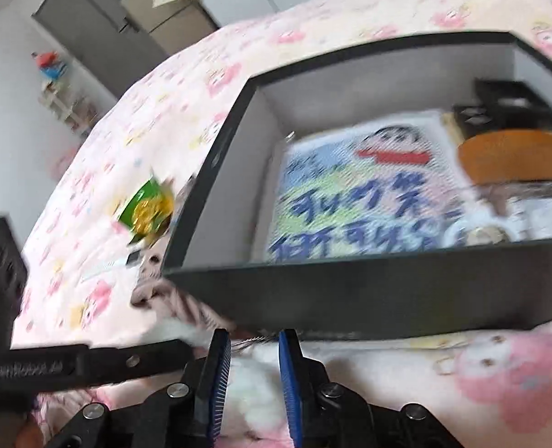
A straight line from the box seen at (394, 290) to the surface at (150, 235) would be 31.5cm long.
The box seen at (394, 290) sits 10.0cm from the camera.
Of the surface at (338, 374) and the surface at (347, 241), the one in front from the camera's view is the surface at (338, 374).
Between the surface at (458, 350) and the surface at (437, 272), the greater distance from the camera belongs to the surface at (458, 350).
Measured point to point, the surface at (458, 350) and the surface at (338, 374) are 6.6cm apart.
